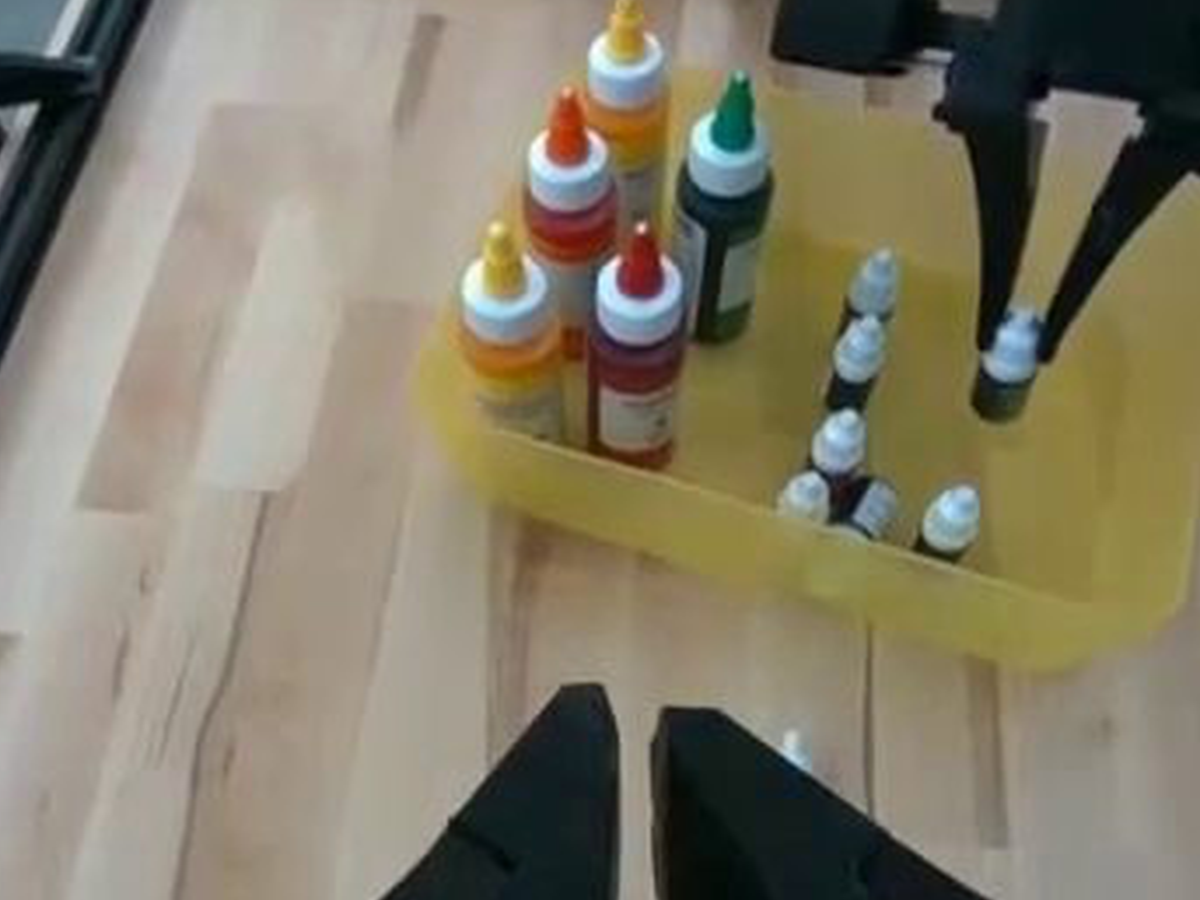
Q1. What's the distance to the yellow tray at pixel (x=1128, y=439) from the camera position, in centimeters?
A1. It's about 43.5 centimeters away.

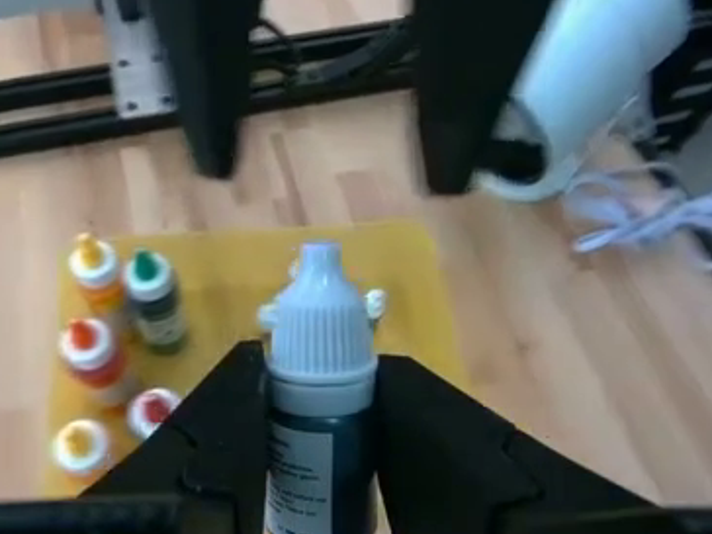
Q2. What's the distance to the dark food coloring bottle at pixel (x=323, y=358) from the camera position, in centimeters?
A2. It's about 9.1 centimeters away.

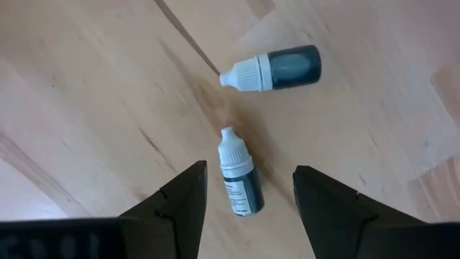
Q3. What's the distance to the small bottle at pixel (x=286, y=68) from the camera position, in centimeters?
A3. It's about 10.9 centimeters away.

